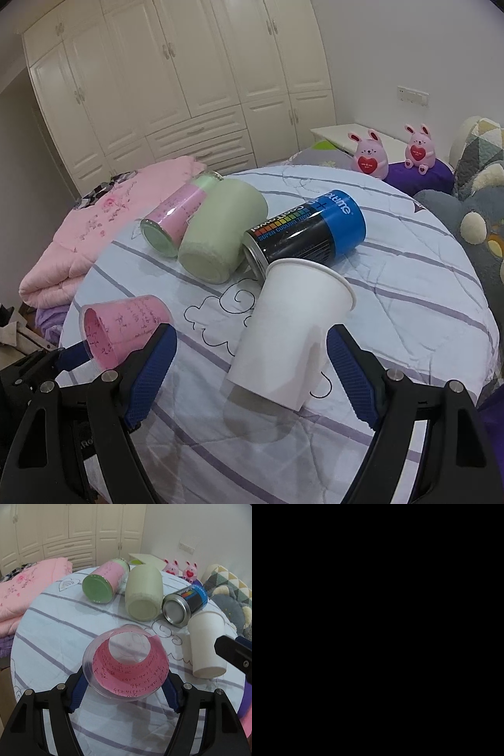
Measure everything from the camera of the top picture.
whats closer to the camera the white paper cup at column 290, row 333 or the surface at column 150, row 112 The white paper cup at column 290, row 333
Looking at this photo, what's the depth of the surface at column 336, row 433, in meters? 0.119 meters
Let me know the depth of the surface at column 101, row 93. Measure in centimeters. 128.9 centimeters
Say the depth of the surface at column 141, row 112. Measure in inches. 58.8 inches
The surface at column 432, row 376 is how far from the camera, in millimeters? 124 millimeters
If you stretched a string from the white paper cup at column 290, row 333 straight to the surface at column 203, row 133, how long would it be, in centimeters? 191.3 centimeters
